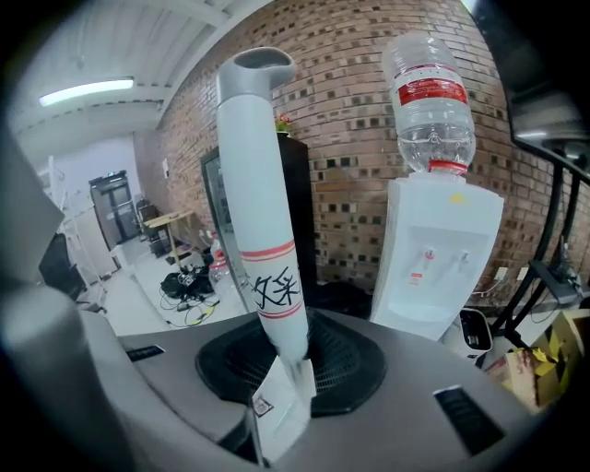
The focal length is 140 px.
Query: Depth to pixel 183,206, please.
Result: 184 cm
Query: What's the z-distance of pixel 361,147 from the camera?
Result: 59 cm
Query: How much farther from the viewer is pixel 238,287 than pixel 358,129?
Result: 27 cm
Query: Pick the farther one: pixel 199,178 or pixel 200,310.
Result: pixel 199,178
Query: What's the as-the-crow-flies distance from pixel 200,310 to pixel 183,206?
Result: 168 cm
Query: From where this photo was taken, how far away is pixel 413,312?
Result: 38 cm
